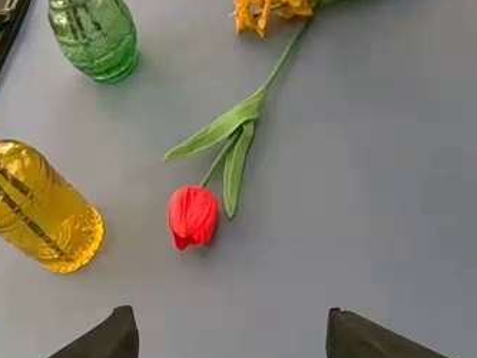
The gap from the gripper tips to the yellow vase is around 23.6 cm.
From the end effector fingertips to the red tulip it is 21.7 cm.
